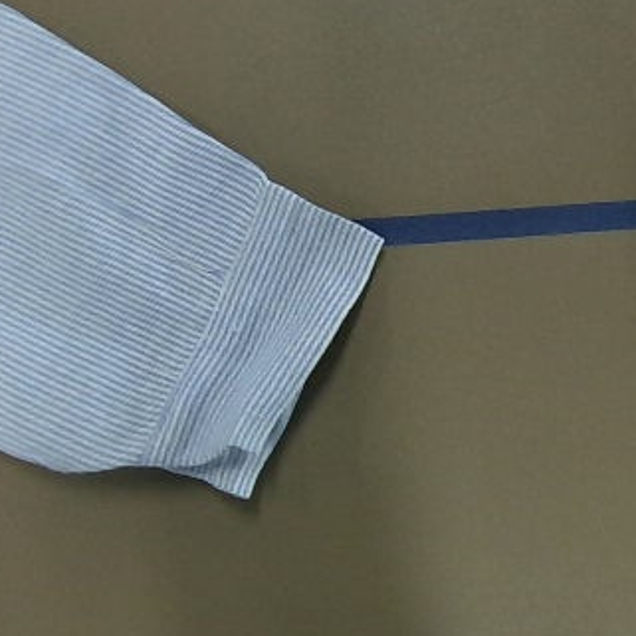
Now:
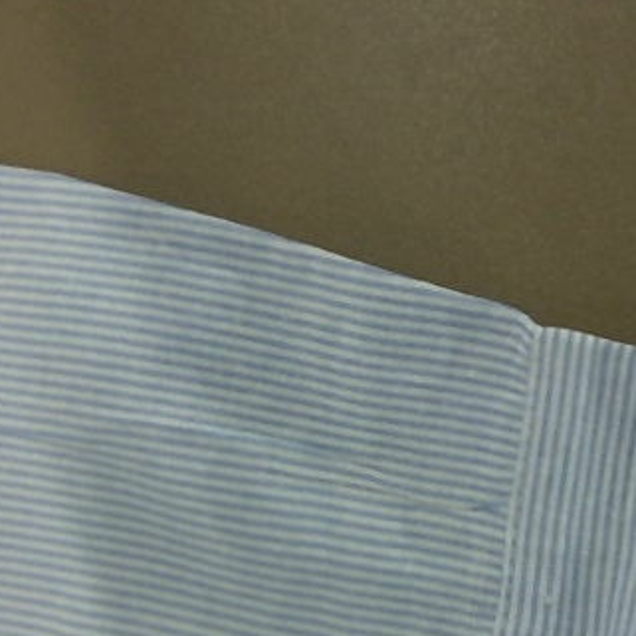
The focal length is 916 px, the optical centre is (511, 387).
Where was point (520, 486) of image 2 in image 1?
[236, 265]
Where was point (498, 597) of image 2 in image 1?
[208, 321]
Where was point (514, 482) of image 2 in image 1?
[233, 262]
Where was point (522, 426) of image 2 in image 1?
[246, 233]
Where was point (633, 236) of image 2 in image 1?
[339, 148]
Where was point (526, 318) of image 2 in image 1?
[263, 174]
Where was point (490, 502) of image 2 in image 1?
[217, 270]
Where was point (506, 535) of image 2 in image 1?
[221, 290]
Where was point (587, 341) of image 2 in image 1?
[292, 197]
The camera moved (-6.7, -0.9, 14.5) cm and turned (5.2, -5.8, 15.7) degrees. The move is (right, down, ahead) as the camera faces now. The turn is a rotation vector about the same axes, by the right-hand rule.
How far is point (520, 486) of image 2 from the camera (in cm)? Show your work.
Match in image 1: (236, 265)
Lens distortion: small
Corrected for the turn = (236, 265) rotated by (-5.2, 5.8, -15.7) degrees = (324, 414)
Disparity in x = 324 - 520 = -196 px
Pixels from centre = 324 - 511 = -187 px
Depth = (focal length * move right - pixels from centre * move ahead) / disparity = (916 * (-6.7) - (-187) * 14.5) / (-196) = (-6137.2 - (-2711.5)) / (-196) = -3425.7 / (-196) = 17.5 cm
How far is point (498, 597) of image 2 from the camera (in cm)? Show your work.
Match in image 1: (208, 321)
Lens distortion: small
Corrected for the turn = (208, 321) rotated by (-5.2, 5.8, -15.7) degrees = (311, 474)
Disparity in x = 311 - 498 = -187 px
Pixels from centre = 311 - 511 = -200 px
Depth = (focal length * move right - pixels from centre * move ahead) / disparity = (916 * (-6.7) - (-200) * 14.5) / (-187) = (-6137.2 - (-2900)) / (-187) = -3237.2 / (-187) = 17.3 cm
